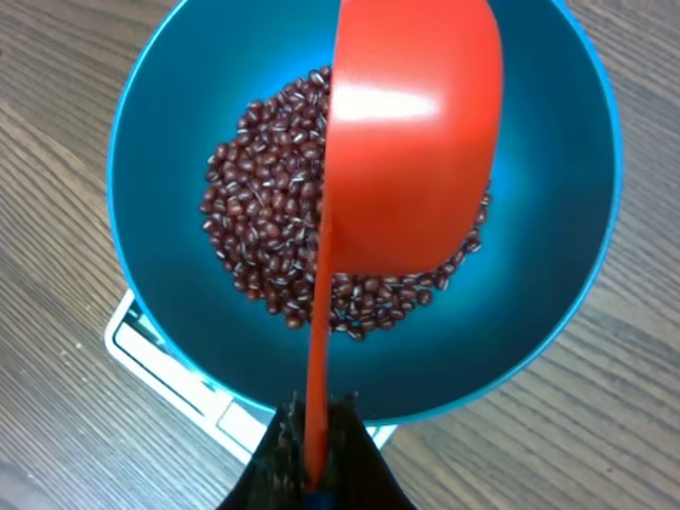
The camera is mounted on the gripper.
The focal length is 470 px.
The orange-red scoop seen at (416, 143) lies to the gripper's right.
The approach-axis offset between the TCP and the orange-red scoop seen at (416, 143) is 2.1cm.
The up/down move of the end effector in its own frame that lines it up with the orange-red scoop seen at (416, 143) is 5.3cm up.
